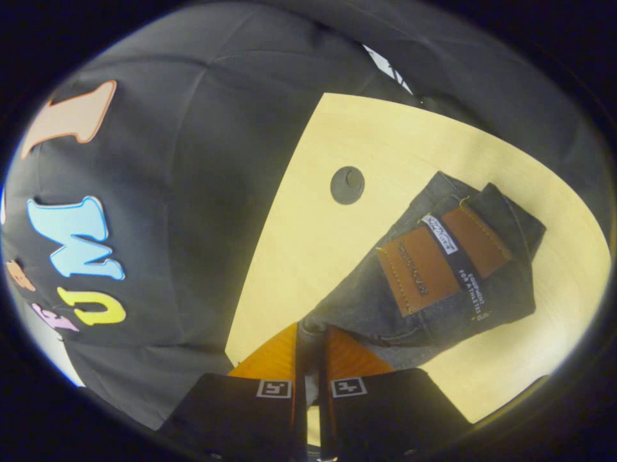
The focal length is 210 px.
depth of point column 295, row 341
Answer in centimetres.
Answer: 9.9 cm
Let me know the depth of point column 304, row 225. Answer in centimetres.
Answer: 34.5 cm
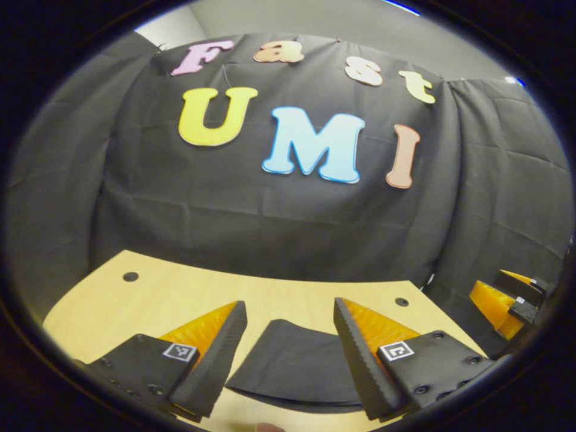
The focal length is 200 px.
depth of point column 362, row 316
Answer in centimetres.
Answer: 10.8 cm
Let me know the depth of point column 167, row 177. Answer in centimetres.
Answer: 69.2 cm
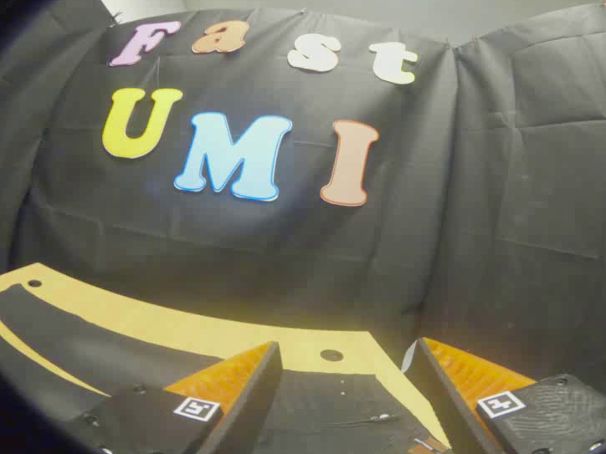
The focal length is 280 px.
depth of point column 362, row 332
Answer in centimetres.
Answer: 73.1 cm
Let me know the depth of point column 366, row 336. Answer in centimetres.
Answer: 70.0 cm
